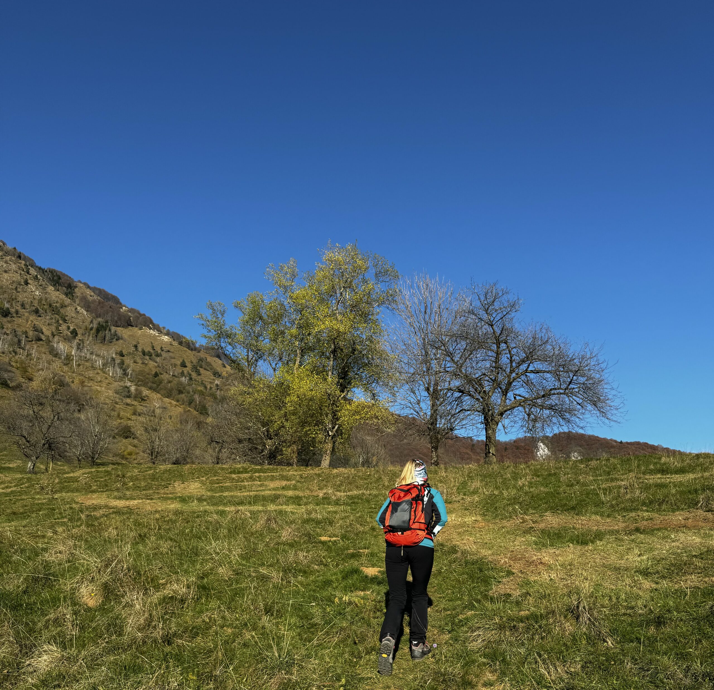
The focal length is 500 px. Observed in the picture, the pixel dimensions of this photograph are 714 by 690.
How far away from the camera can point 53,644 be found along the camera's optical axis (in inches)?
252

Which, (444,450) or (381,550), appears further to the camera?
(444,450)

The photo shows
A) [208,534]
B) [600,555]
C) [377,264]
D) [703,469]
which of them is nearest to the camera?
[600,555]

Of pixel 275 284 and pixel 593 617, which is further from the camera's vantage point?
pixel 275 284

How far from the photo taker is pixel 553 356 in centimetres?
2598

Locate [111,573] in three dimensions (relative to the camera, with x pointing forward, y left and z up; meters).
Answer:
(8.45, 4.15, -3.86)

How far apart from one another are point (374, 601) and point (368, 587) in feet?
1.77

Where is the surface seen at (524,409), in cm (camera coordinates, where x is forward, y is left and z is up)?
(2723, -913, -351)

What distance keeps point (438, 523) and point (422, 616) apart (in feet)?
3.78

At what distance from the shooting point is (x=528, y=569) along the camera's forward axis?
8898 mm

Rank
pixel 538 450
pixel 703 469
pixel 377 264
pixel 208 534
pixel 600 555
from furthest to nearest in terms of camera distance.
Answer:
1. pixel 538 450
2. pixel 377 264
3. pixel 703 469
4. pixel 208 534
5. pixel 600 555

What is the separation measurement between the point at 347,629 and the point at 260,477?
17.3 m

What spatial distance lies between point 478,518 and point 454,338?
15.2 meters

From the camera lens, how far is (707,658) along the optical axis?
510 centimetres

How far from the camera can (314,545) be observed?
35.9 feet

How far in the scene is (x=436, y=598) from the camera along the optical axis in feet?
26.7

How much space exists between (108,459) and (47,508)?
51441 mm

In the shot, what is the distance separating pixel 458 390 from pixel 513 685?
907 inches

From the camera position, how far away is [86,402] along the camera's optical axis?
239 ft

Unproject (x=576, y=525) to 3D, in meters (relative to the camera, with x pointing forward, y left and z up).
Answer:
(11.73, -5.13, -4.22)

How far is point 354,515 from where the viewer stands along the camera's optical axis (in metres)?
14.3

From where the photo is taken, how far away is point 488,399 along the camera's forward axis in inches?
1061

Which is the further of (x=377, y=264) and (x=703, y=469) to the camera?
(x=377, y=264)
